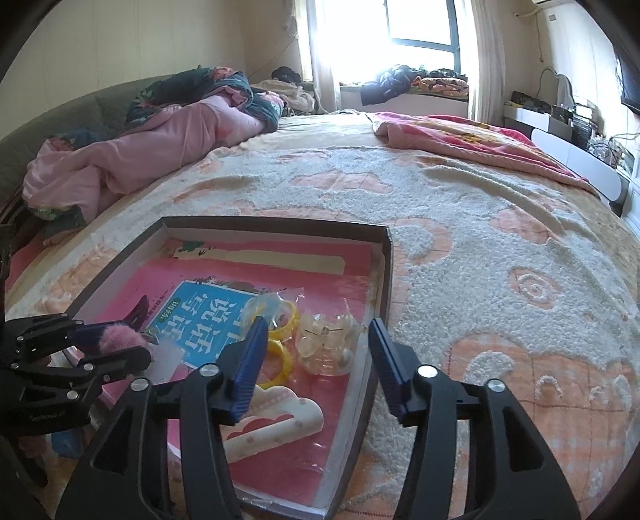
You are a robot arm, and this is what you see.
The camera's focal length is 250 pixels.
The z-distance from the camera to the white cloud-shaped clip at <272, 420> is 10 centimeters.
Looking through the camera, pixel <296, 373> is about 14 centimeters away.
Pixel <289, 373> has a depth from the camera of 14 centimeters.
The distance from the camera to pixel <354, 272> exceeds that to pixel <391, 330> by 5 centimeters.
